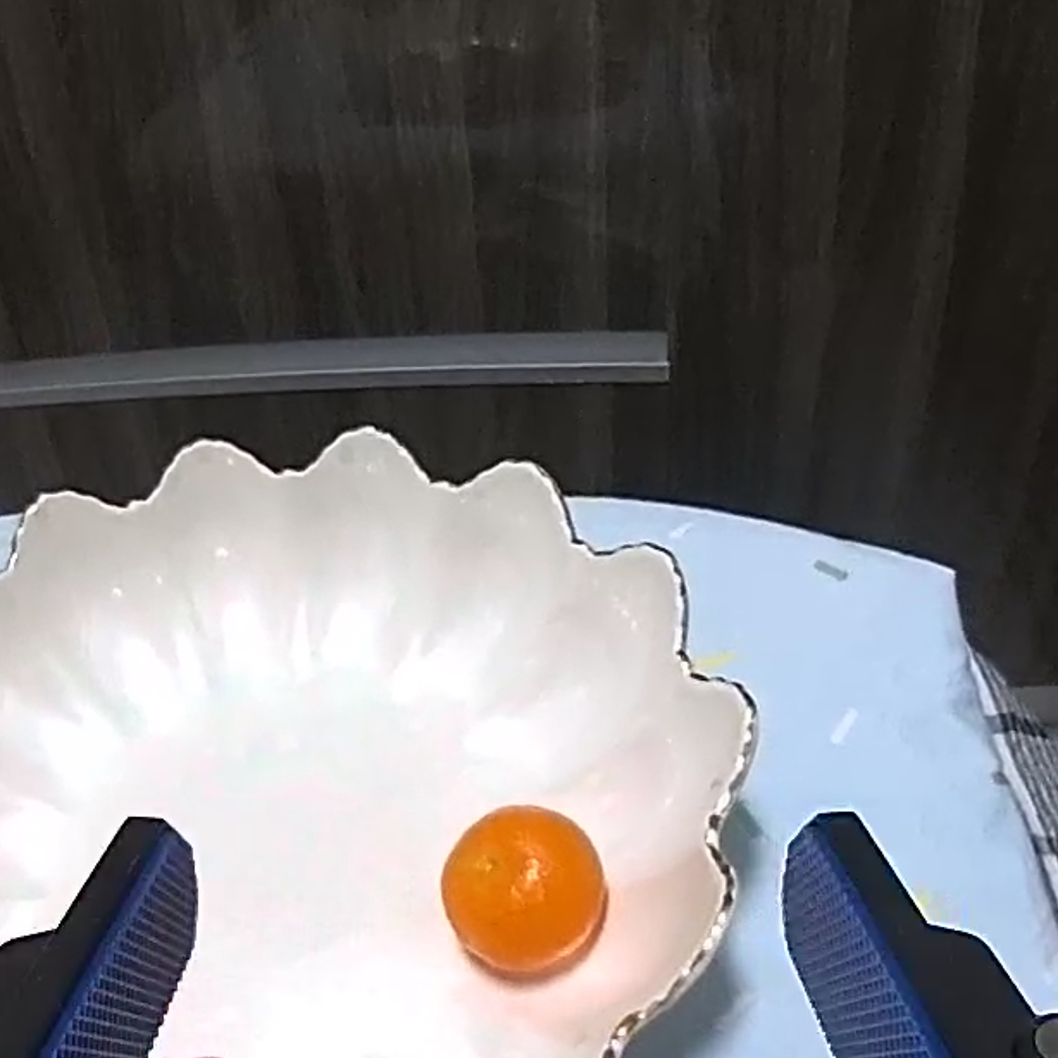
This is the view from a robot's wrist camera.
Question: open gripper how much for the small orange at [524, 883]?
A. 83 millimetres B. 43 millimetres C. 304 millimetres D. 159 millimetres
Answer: B

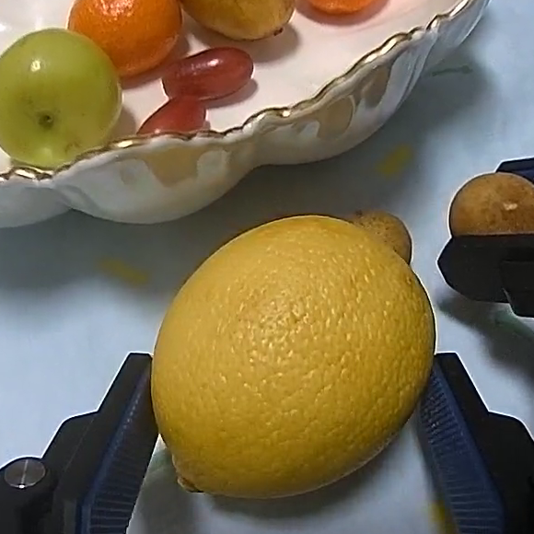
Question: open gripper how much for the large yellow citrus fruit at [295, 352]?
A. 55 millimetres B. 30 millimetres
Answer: A

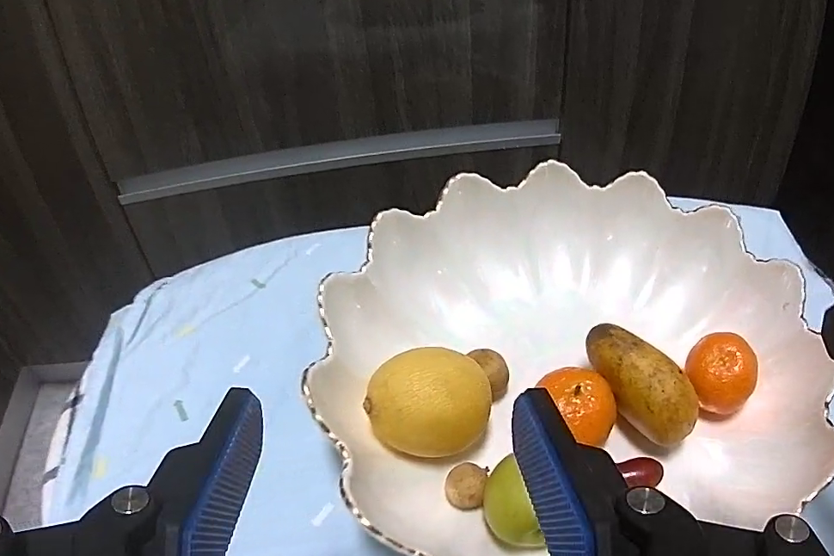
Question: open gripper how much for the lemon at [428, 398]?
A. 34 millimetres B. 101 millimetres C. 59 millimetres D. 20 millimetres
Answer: C

